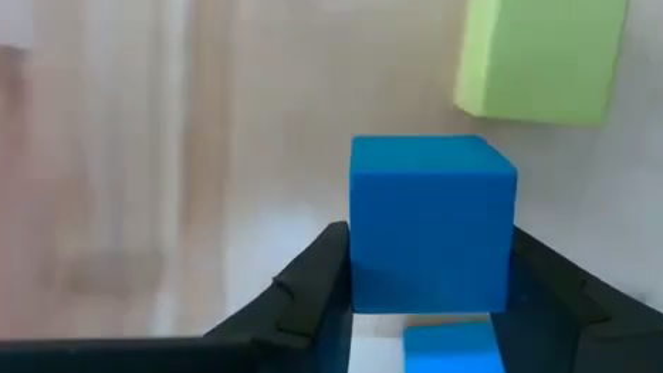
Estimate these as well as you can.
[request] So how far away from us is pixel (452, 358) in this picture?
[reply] From the viewpoint of this photo, pixel (452, 358) is 13.6 centimetres away.
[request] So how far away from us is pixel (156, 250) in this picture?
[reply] From the viewpoint of this photo, pixel (156, 250) is 14.6 centimetres away.
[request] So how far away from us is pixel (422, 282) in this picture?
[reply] From the viewpoint of this photo, pixel (422, 282) is 8.5 centimetres away.
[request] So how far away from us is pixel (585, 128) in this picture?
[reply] From the viewpoint of this photo, pixel (585, 128) is 12.7 centimetres away.
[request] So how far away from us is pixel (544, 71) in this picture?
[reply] From the viewpoint of this photo, pixel (544, 71) is 9.7 centimetres away.
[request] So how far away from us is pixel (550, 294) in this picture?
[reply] From the viewpoint of this photo, pixel (550, 294) is 6.8 centimetres away.
